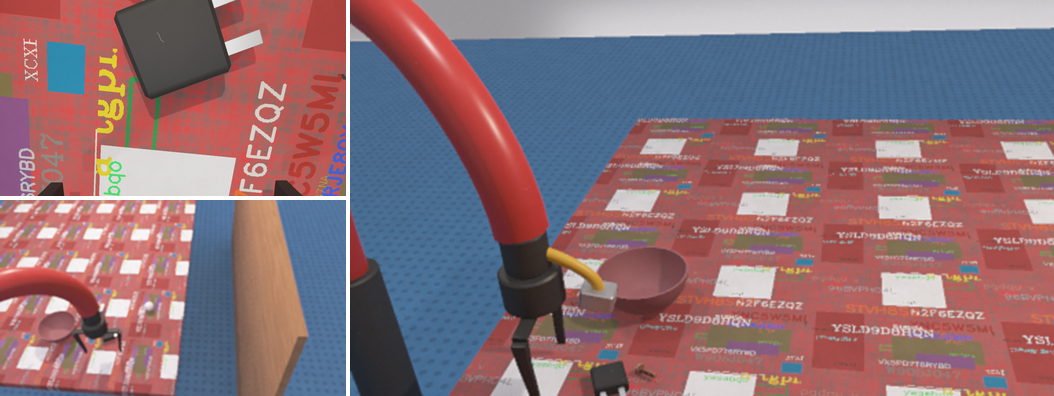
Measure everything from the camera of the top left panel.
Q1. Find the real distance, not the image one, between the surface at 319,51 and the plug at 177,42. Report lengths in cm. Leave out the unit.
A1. 7.5

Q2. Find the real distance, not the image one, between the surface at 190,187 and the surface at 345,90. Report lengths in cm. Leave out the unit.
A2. 10.0

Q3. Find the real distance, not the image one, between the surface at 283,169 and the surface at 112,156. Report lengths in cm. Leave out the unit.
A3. 9.9

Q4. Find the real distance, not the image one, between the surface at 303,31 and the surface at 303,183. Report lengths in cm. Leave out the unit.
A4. 8.7

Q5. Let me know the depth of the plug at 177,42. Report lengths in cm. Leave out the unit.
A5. 9.7

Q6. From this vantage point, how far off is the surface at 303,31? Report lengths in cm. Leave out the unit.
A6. 11.3

